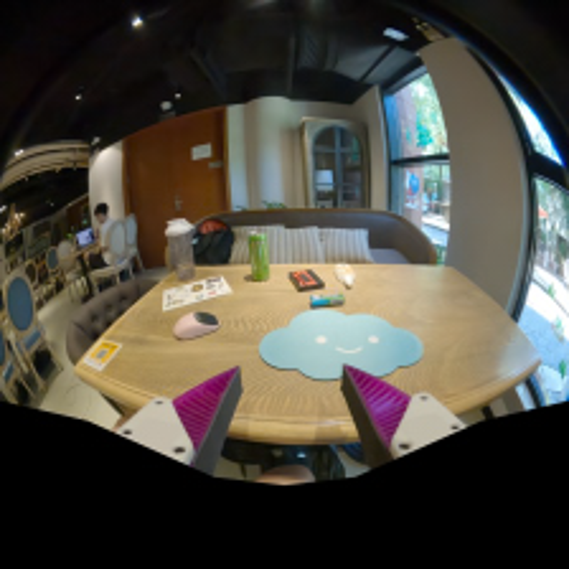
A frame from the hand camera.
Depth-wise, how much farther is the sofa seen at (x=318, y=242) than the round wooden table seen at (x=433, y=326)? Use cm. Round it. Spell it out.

one hundred seven centimetres

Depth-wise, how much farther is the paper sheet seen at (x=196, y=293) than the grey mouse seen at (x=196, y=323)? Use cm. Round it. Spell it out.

twenty centimetres

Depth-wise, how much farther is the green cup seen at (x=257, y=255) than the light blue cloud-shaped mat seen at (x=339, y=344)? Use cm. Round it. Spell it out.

twenty-six centimetres

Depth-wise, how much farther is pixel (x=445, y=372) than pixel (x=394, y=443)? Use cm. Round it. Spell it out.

twenty-three centimetres

